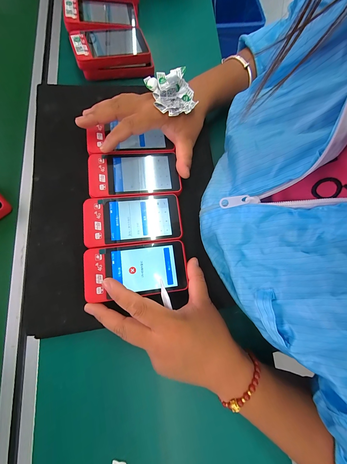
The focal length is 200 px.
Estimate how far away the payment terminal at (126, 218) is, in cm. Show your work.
Opposite edges: (82, 223), (181, 219)
Real size ~ 12.4 cm
Size in the image = sqrt((181 - 82)**2 + (223 - 219)**2) = 99 px
Distance from the camera = focal length * real size / size in the image = 200 * 12.4 / 99 = 25.1 cm
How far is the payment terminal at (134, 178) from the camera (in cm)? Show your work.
Opposite edges: (88, 180), (180, 178)
Real size ~ 12.2 cm
Size in the image = sqrt((180 - 88)**2 + (180 - 178)**2) = 92 px
Distance from the camera = focal length * real size / size in the image = 200 * 12.2 / 92 = 26.5 cm
